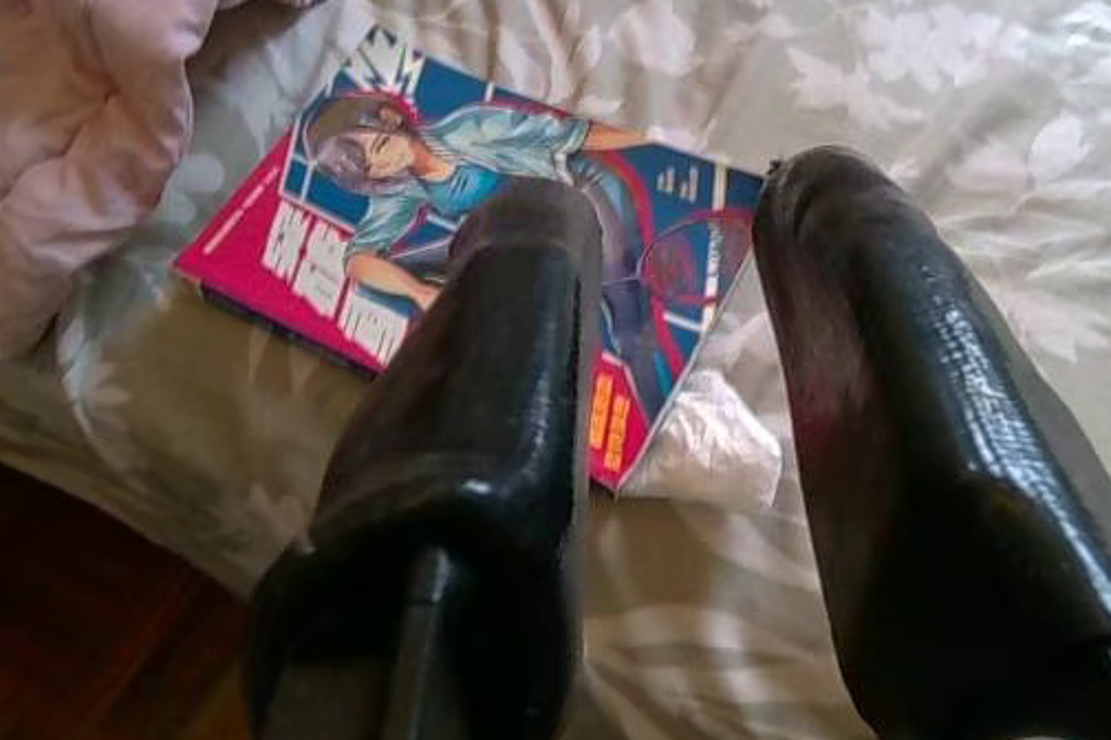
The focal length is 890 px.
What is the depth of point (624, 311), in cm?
34.6
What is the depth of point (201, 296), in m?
0.36
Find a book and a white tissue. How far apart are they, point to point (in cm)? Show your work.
Book: pixel (327, 247), depth ~ 35.8 cm
White tissue: pixel (713, 452), depth ~ 32.8 cm
Gap in the image plane ~ 17.3 cm
Depth gap = 35.8 - 32.8 = 3.0 cm
Straight-line distance = sqrt(gap in the image plane**2 + depth gap**2) = sqrt(17.3**2 + 3.0**2) = 17.6 cm
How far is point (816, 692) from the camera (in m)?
0.31
